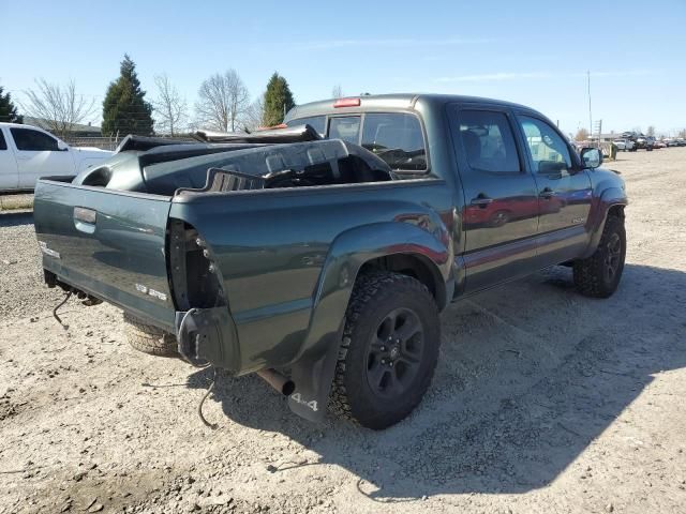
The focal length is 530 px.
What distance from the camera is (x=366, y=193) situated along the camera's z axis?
285 centimetres

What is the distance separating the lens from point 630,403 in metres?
3.37

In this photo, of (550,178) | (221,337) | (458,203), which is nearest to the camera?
(221,337)

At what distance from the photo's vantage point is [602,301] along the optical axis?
544 cm

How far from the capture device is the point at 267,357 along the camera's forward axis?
2.46 meters

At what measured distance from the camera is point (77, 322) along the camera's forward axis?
4.67 meters

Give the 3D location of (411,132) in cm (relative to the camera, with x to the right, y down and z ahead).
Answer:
(47, -87, 367)

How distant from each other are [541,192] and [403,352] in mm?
2059

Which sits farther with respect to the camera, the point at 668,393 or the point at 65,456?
the point at 668,393

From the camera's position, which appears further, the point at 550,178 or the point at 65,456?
the point at 550,178

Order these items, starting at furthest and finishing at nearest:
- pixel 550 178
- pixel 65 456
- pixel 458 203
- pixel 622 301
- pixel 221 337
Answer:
pixel 622 301, pixel 550 178, pixel 458 203, pixel 65 456, pixel 221 337

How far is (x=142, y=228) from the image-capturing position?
239cm

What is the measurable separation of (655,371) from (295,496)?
2.83m

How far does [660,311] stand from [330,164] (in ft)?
12.4

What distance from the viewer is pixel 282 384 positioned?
8.87 ft

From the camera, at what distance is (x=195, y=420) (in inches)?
123

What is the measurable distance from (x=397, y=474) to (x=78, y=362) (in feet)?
8.27

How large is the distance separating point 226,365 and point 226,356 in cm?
6

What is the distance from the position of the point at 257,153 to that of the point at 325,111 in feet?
5.07

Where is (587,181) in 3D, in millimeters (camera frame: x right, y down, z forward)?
(2324, -717, 5012)

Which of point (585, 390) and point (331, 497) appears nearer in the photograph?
point (331, 497)

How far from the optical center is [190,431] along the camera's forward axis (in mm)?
3027

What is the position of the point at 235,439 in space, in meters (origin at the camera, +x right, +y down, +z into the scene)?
(-0.60, 1.02, 2.95)
